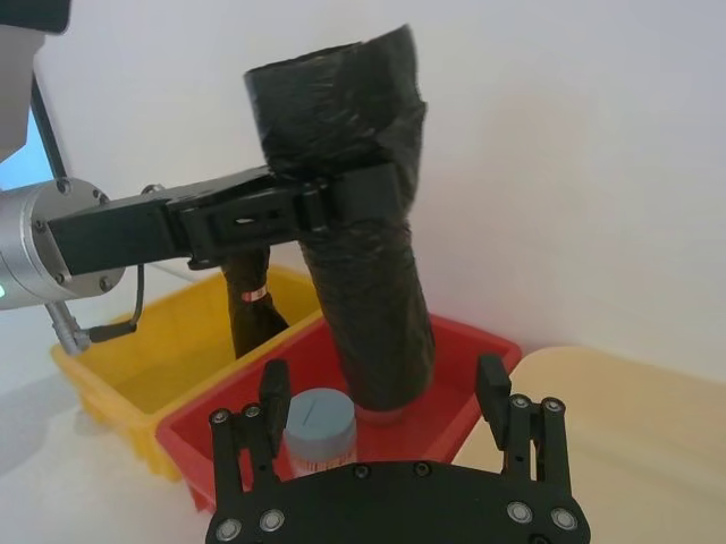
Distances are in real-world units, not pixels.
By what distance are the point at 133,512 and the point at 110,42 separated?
0.59 metres

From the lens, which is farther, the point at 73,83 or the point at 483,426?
the point at 73,83

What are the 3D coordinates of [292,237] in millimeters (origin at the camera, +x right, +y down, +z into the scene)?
(-26, -12, 159)

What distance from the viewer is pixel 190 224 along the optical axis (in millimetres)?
160

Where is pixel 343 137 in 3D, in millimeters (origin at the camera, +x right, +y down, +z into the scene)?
(-7, -43, 141)

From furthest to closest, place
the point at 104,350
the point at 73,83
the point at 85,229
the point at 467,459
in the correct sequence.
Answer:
the point at 73,83 → the point at 104,350 → the point at 467,459 → the point at 85,229

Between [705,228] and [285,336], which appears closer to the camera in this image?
[705,228]

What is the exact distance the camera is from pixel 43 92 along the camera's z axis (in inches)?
30.12

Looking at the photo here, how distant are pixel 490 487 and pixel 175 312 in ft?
1.49

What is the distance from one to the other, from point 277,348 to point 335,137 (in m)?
0.28

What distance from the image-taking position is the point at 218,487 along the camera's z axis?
124mm

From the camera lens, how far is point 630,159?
0.30 m

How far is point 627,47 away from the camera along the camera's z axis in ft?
0.92

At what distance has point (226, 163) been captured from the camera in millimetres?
552

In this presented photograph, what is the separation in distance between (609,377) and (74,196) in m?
0.38

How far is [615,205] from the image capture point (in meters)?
0.32

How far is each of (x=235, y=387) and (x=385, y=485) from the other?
0.27 metres

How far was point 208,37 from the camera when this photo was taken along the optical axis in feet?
1.61

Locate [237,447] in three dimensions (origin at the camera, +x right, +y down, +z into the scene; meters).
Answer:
(-0.040, 0.056, 0.141)

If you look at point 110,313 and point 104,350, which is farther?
point 110,313

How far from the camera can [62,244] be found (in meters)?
0.19

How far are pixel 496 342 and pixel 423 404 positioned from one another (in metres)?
0.09

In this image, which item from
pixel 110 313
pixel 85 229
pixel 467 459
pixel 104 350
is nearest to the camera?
pixel 85 229
